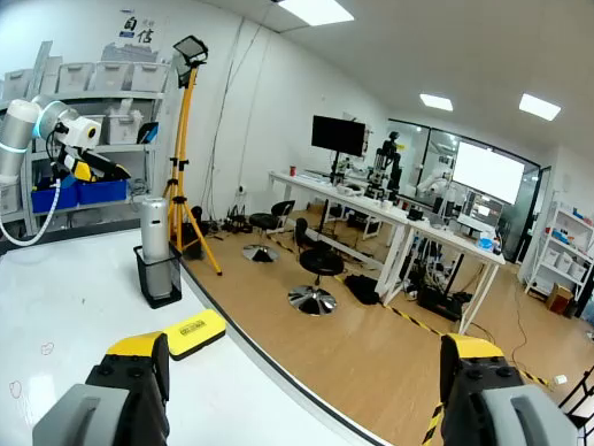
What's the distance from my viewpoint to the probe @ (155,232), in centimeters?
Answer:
35.2 centimeters.
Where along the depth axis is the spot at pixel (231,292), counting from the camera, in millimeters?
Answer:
1707 millimeters.
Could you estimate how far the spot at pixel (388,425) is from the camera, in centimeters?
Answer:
80.8 centimeters.
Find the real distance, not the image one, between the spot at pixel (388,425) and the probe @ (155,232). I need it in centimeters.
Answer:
127.1 centimeters.
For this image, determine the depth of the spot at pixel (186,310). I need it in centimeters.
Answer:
39.7 centimeters.
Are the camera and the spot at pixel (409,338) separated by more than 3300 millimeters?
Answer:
No.
